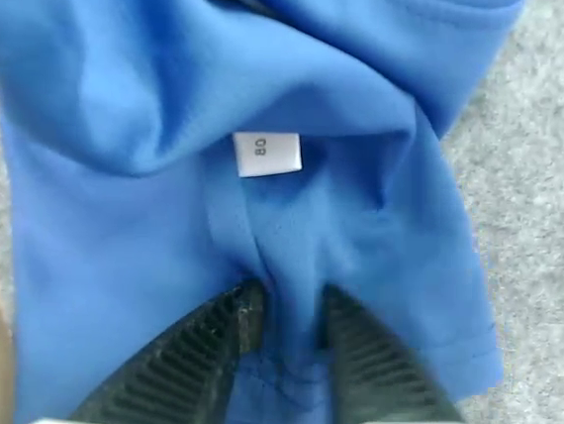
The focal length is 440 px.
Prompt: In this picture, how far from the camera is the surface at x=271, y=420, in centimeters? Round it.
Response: 14 centimeters.

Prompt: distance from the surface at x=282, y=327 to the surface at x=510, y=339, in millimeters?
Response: 86 millimeters.

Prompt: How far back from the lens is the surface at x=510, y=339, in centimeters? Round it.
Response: 16 centimeters.

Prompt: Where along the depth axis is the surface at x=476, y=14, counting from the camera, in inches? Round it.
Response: 4 inches.

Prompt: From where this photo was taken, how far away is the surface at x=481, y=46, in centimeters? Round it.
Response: 10 centimeters.

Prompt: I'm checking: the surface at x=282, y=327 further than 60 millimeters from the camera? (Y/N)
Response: Y.

